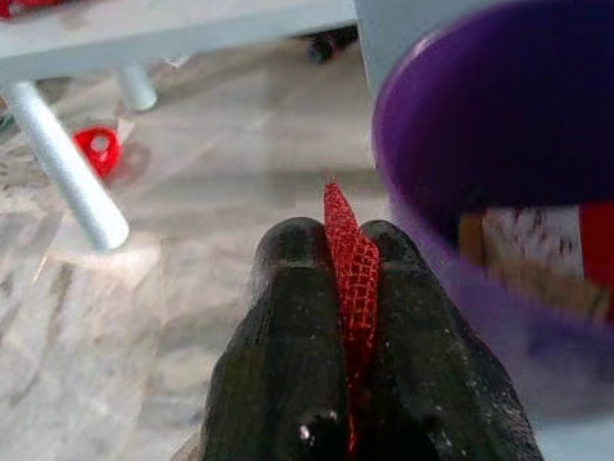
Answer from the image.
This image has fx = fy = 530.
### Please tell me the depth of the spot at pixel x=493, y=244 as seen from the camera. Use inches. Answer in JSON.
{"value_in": 21.0}

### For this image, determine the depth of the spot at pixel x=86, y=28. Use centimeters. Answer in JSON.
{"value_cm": 73.3}

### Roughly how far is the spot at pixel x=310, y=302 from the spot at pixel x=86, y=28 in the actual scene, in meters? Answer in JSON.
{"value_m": 0.799}

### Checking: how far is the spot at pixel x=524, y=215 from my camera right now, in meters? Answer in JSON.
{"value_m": 0.539}

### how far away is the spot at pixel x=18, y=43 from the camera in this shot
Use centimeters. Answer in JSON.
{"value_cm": 74.2}

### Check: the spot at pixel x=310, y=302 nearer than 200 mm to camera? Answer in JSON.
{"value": true}

